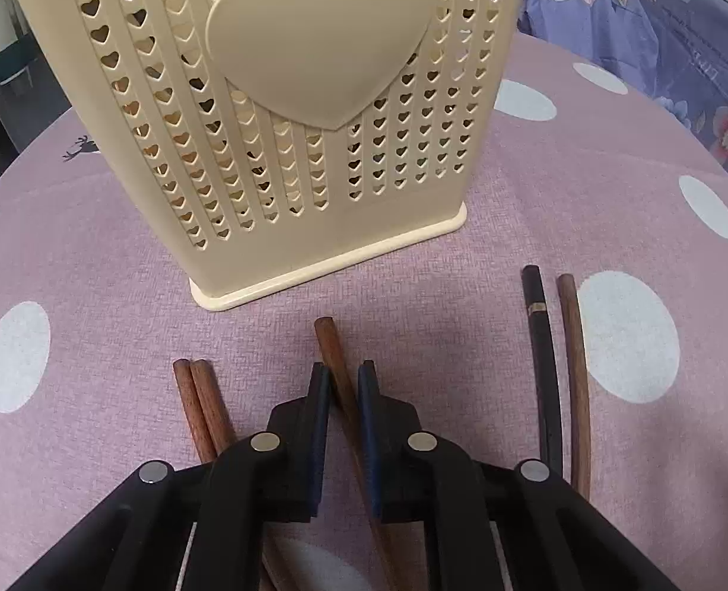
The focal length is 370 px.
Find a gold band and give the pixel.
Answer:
(538, 307)

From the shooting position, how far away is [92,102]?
59 millimetres

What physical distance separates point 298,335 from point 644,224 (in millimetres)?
212

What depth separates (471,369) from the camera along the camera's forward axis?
5.27 inches

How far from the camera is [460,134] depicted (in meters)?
0.121

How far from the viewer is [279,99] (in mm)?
82

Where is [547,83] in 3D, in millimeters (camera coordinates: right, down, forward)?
(173, -192, 264)

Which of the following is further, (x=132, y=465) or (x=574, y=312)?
(x=574, y=312)

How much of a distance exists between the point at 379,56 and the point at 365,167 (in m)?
0.042

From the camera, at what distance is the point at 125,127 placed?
0.069 m

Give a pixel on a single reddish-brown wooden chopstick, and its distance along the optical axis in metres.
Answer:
(337,357), 0.132 metres

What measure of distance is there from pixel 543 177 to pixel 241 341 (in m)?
0.188

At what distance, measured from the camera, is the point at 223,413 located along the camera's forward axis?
0.123 meters

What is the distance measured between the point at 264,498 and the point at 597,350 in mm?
142

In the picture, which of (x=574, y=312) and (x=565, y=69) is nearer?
(x=574, y=312)

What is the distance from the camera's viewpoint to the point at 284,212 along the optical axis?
0.121 metres

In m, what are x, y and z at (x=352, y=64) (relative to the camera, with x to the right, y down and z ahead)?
(-0.002, -0.060, 0.081)

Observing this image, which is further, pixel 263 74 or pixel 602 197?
pixel 602 197

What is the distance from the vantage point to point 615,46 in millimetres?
438
